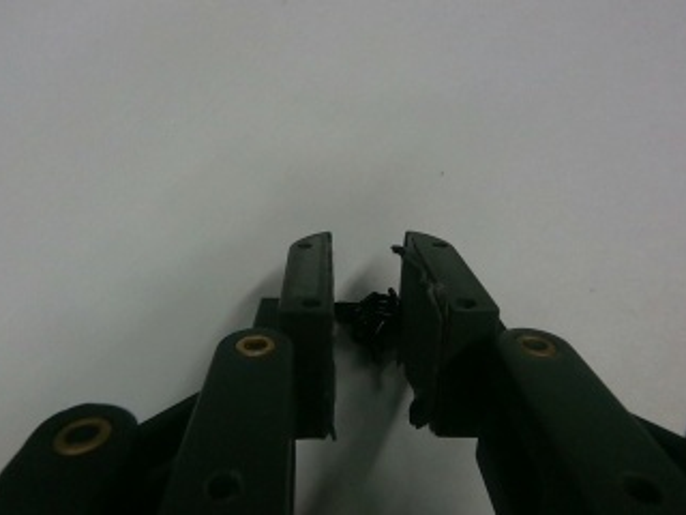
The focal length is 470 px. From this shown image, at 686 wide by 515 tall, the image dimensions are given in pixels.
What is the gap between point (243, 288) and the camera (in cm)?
11.4

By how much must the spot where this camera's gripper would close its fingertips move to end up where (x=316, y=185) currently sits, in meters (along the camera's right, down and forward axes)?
(-0.013, -0.027, 0.018)

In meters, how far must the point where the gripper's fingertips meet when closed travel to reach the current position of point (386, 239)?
0.016

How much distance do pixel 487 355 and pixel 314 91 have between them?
0.355 feet

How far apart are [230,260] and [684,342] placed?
0.363 feet

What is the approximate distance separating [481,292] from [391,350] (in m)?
0.026

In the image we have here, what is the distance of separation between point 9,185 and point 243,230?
70 mm

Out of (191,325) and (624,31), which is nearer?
(191,325)

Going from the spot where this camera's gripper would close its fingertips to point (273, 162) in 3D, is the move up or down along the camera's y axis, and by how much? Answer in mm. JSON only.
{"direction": "up", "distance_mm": 34}

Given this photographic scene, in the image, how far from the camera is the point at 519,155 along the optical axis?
139mm

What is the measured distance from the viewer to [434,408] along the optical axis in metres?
0.077

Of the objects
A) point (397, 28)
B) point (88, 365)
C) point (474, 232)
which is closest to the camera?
point (88, 365)

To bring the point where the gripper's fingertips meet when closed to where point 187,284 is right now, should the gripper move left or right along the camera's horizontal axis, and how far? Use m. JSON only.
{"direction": "left", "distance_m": 0.044}

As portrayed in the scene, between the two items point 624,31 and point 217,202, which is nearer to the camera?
point 217,202

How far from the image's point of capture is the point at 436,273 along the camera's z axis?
0.262 ft

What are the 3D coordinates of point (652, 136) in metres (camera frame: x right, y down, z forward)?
(0.094, -0.037, 0.145)

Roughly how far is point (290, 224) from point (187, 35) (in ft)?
0.296

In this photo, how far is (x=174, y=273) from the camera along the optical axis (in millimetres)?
115

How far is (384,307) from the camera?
0.304 ft

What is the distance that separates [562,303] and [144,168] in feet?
0.389

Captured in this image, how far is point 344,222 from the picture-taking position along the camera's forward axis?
0.411 ft

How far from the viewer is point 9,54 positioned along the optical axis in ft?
0.509

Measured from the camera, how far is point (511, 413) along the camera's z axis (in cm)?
6.5

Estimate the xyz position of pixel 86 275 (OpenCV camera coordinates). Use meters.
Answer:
(-0.065, 0.005, 0.114)

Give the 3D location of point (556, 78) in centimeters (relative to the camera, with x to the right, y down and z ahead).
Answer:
(7.1, -6.0, 15.7)

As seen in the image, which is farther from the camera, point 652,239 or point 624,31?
point 624,31

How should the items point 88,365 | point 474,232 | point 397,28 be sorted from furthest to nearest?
point 397,28, point 474,232, point 88,365
